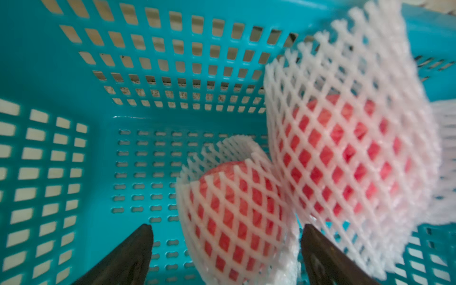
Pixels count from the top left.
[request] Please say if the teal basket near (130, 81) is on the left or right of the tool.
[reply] Left.
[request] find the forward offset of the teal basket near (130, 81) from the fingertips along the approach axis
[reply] 0.057 metres.
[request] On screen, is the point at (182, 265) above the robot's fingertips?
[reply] No.
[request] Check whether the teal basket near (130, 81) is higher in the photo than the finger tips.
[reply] Yes.
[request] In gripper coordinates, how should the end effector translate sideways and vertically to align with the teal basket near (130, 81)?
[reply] 0.068 metres left and 0.072 metres up.
